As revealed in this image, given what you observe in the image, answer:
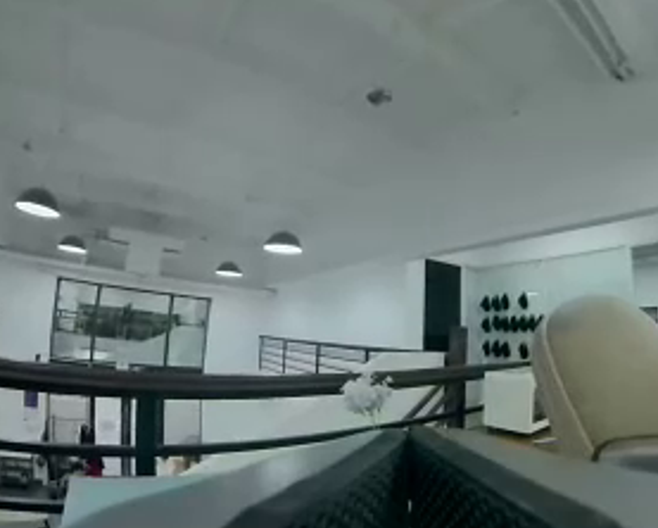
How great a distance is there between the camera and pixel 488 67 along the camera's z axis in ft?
8.90

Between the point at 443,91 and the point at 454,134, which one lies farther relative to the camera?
the point at 454,134

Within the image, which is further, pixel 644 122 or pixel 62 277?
pixel 62 277

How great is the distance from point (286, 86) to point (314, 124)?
607mm

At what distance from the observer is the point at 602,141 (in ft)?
7.84

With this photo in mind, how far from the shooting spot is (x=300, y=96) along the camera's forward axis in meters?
3.41

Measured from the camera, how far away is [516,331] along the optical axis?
15.149 ft

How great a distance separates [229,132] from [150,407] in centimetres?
360.8

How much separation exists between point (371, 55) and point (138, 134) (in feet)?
9.52

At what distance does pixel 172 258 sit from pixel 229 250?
99.9cm

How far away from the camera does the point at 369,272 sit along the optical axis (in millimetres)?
5389

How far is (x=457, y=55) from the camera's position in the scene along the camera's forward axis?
8.515 feet

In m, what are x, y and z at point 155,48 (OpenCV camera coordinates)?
(-1.629, -1.895, 2.865)

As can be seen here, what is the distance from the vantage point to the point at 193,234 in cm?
637.1

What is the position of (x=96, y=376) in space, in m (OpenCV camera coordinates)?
(-0.653, 0.313, 0.927)

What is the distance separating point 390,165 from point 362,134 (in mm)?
676

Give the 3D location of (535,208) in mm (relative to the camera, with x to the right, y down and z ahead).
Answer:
(1850, -501, 2856)

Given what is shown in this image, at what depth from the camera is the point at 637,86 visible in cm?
213.4

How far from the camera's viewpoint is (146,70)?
122.15 inches

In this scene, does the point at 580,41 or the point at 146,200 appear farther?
the point at 146,200

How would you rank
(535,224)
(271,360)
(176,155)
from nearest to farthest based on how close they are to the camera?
(535,224) → (176,155) → (271,360)

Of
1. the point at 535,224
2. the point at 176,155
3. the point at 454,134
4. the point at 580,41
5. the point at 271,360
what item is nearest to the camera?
the point at 580,41

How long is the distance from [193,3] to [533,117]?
124.56 inches
